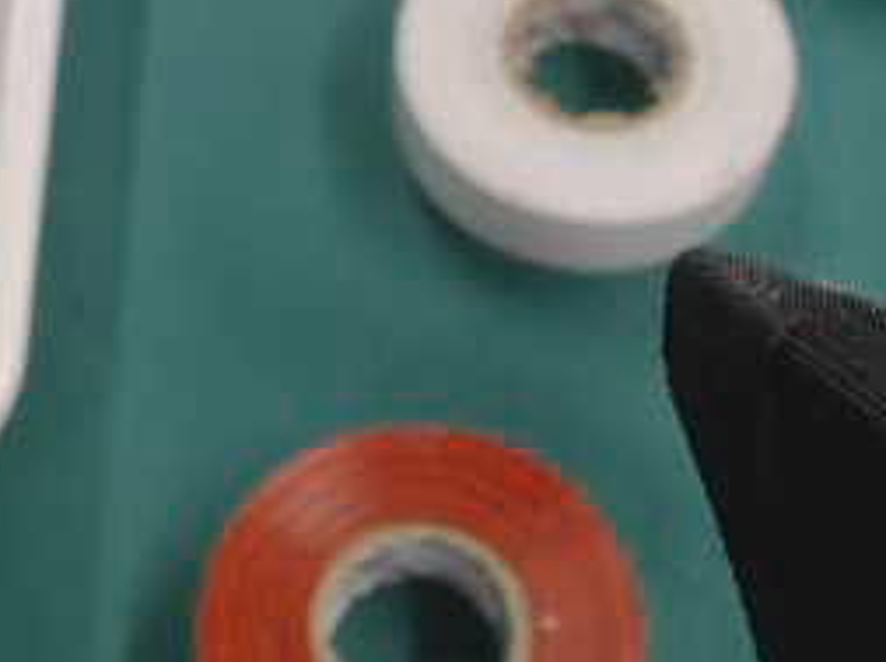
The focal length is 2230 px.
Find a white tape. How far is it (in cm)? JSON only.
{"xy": [618, 180], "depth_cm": 41.1}
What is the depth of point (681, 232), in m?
0.414
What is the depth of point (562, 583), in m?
0.372
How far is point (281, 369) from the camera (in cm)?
41.2
